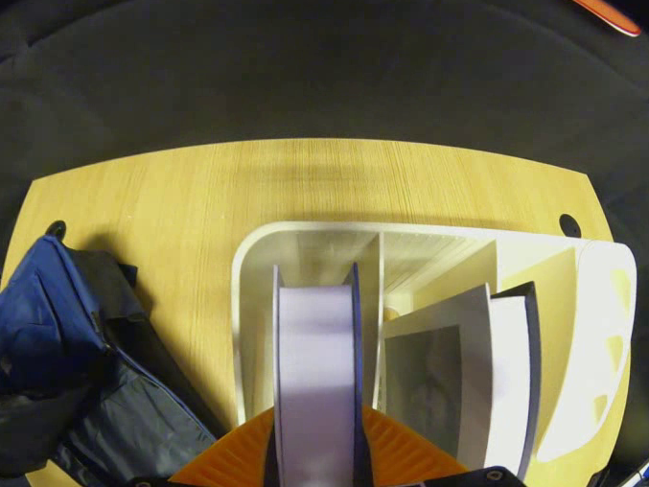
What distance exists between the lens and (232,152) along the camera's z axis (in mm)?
436

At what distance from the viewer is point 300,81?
31.6cm

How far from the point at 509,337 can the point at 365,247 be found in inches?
4.45

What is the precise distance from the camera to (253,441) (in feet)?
0.323

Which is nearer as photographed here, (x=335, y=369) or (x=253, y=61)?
(x=335, y=369)

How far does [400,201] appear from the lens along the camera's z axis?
1.365ft

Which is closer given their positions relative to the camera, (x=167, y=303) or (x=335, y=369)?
(x=335, y=369)

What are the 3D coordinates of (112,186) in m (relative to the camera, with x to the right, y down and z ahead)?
(-0.342, -0.119, 0.414)

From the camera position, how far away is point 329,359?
0.123 meters

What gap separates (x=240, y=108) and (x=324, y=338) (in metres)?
0.362

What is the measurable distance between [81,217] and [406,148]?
21.16 inches

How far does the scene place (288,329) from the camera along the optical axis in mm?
129

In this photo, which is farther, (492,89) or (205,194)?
(205,194)

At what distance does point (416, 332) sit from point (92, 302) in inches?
10.98

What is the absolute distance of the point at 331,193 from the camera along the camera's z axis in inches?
16.39

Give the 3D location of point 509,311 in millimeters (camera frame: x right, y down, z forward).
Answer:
(89, 33, 125)

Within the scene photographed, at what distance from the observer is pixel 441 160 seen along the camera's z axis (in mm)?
447
